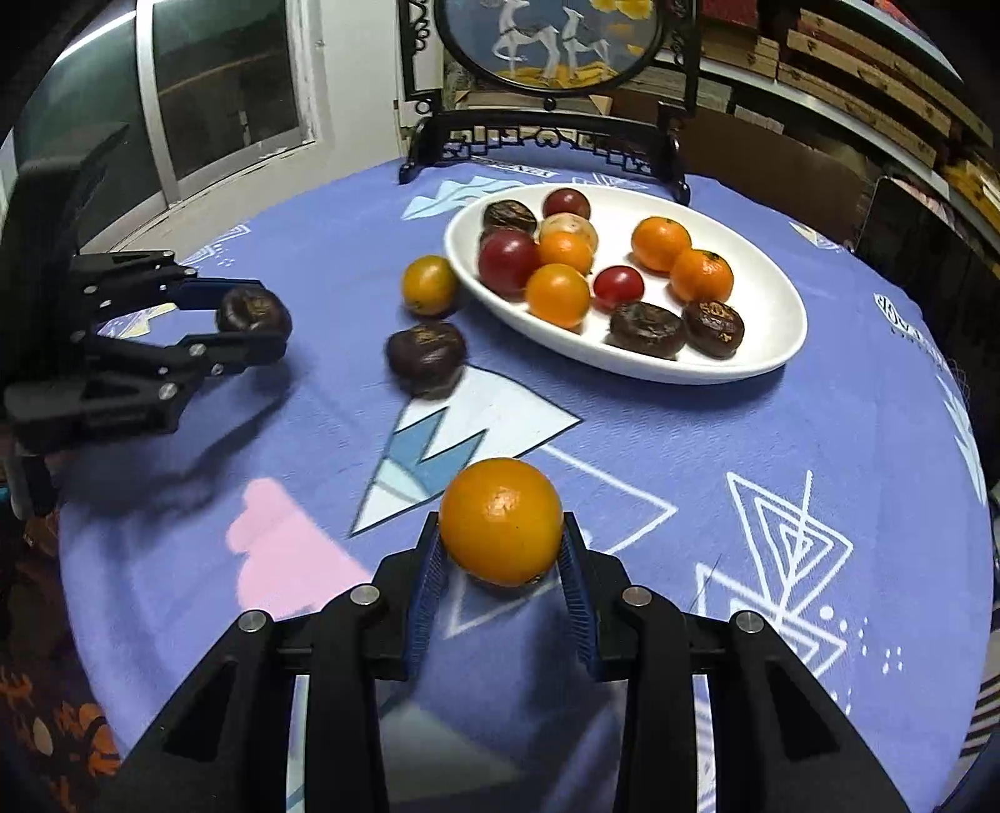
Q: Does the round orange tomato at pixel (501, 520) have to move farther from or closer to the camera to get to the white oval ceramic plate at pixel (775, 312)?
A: farther
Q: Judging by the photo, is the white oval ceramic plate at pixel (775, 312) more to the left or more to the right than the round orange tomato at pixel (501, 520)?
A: right
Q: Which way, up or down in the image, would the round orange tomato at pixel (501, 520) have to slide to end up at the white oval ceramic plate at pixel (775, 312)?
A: up
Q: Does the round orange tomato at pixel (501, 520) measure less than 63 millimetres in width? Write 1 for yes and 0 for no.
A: 1
